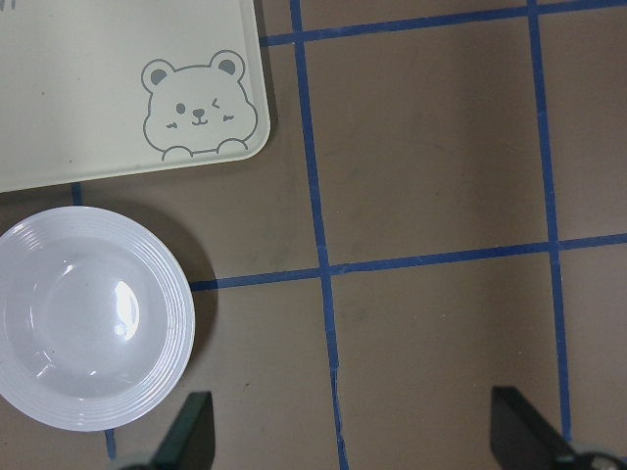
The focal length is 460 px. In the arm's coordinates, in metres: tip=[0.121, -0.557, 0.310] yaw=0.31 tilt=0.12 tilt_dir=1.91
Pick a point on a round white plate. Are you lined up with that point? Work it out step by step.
Round white plate: pixel (177, 323)
Going straight down, the gripper lands at: (329, 292)
Offset right in the image ≈ -0.152 m
Offset up in the image ≈ -0.025 m
Image right, in the arm's axes = (cos(yaw), sin(yaw)) = (cos(0.31), sin(0.31)) = (0.952, 0.305)
Image up, in the arm's axes = (-sin(yaw), cos(yaw)) = (-0.305, 0.952)
Move = offset right × image right + offset up × image up = -0.152 × (0.952, 0.305) + (-0.025) × (-0.305, 0.952) = (-0.137, -0.070) m
New position = tip + move = (0.121, -0.557) + (-0.137, -0.070) = (-0.016, -0.627) m
Length of the move = √((-0.137)² + (-0.070)²) = 0.154 m
Lined up (within 0.02 m)? 0.154 ≥ 0.02, so no
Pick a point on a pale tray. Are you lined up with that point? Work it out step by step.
Pale tray: pixel (98, 97)
Going straight down, the gripper lands at: (329, 292)
Offset right in the image ≈ -0.231 m
Offset up in the image ≈ 0.204 m
Image right, in the arm's axes = (cos(yaw), sin(yaw)) = (cos(0.31), sin(0.31)) = (0.952, 0.305)
Image up, in the arm's axes = (-sin(yaw), cos(yaw)) = (-0.305, 0.952)
Move = offset right × image right + offset up × image up = -0.231 × (0.952, 0.305) + 0.204 × (-0.305, 0.952) = (-0.282, 0.124) m
New position = tip + move = (0.121, -0.557) + (-0.282, 0.124) = (-0.161, -0.433) m
Length of the move = √((-0.282)² + 0.124²) = 0.308 m
Lined up (within 0.02 m)? 0.308 ≥ 0.02, so no
